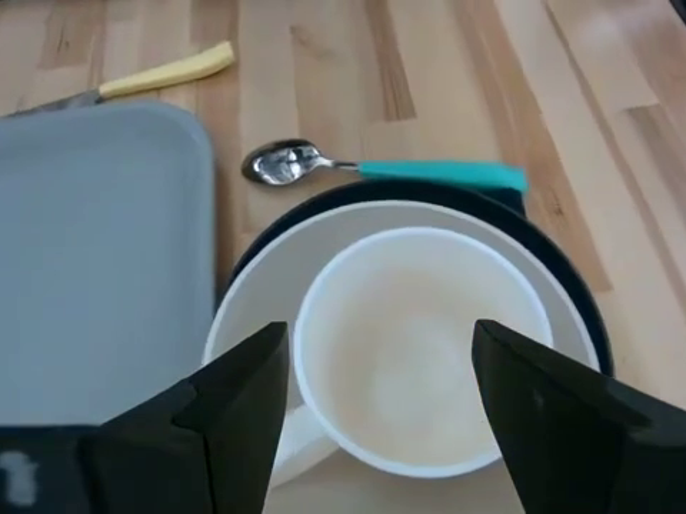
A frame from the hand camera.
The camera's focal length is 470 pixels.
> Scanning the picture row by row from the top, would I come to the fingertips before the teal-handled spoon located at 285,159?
No.
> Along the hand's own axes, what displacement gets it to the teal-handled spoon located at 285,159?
Left 51 mm; up 13 mm; forward 231 mm.
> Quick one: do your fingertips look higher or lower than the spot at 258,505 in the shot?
Higher.
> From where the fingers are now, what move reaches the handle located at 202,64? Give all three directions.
Left 123 mm; up 79 mm; forward 301 mm.
